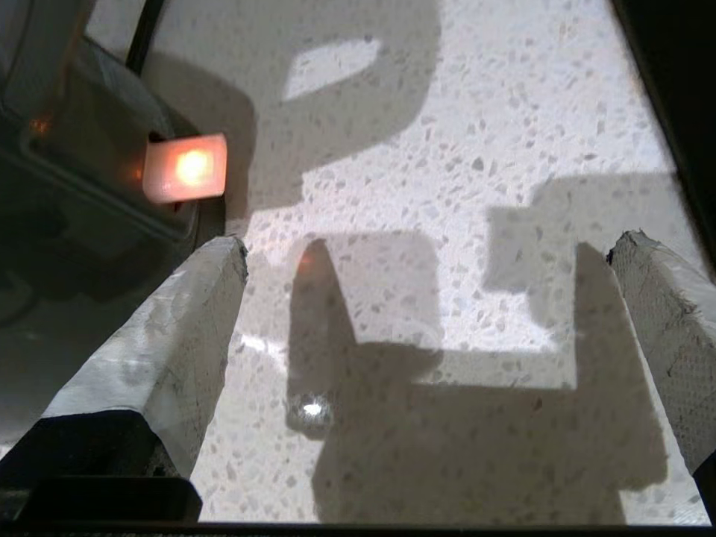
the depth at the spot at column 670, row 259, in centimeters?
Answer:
9.8 cm.
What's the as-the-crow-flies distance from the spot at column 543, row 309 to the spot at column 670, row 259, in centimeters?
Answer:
4.2 cm.
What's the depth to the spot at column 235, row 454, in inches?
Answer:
5.8 in.
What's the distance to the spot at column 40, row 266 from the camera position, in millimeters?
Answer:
124 mm.
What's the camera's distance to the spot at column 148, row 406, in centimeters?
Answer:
7.6 cm.
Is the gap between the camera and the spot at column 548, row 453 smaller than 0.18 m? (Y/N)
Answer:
Y.
